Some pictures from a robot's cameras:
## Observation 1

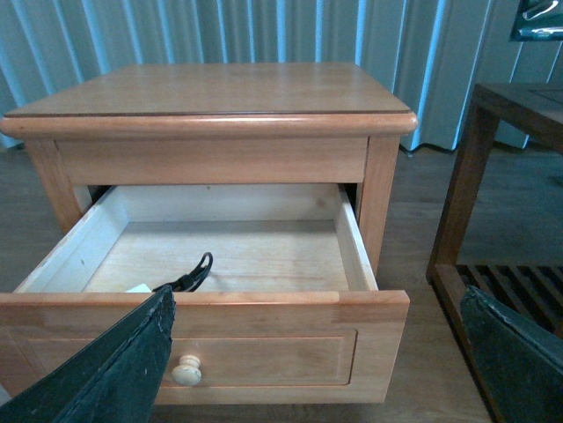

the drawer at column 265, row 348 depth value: 30 centimetres.
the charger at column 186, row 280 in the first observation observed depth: 42 centimetres.
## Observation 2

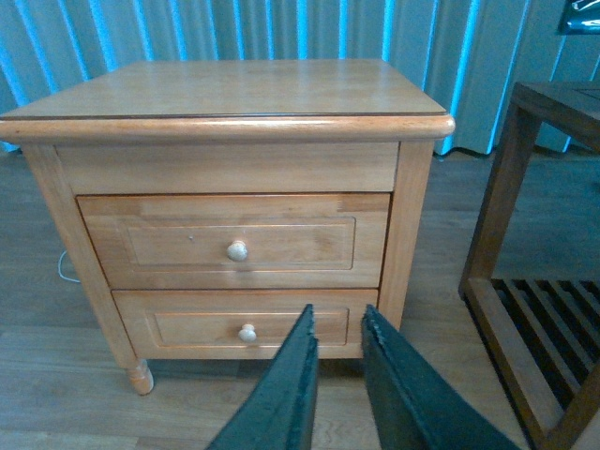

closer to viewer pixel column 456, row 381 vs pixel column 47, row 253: Pixel column 456, row 381.
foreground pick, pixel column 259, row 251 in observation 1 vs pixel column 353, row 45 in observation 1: Pixel column 259, row 251 in observation 1.
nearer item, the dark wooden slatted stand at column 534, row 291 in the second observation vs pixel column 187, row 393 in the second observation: Pixel column 187, row 393 in the second observation.
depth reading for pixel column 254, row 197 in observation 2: 44 centimetres.
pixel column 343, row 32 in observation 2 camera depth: 141 centimetres.
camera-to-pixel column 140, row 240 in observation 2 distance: 47 centimetres.
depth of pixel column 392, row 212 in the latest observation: 45 centimetres.
